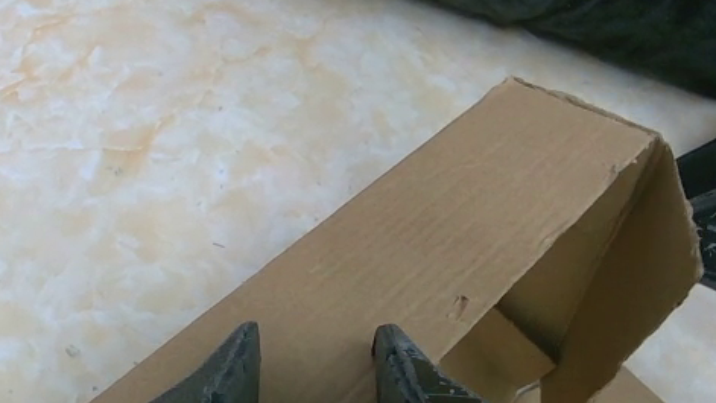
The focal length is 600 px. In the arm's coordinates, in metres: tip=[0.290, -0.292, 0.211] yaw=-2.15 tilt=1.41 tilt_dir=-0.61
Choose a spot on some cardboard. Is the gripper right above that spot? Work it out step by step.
Cardboard: at (537, 218)
Going straight down, the gripper lands at: (318, 356)
Gap right in the image ≈ 0.068 m
Gap up in the image ≈ 0.048 m
Image right, in the arm's axes = (cos(yaw), sin(yaw)) = (cos(-2.15), sin(-2.15)) = (-0.547, -0.837)
Image up, in the arm's axes = (-sin(yaw), cos(yaw)) = (0.837, -0.547)
Move = gap right · image right + gap up · image up = 0.068 · (-0.547, -0.837) + 0.048 · (0.837, -0.547) = (0.003, -0.083) m
Goal = tip + move = (0.290, -0.292) + (0.003, -0.083) = (0.293, -0.375) m
Distance to move = √(0.003² + (-0.083)²) = 0.083 m
Lined up (within 0.02 m)? 0.083 ≥ 0.02, so no
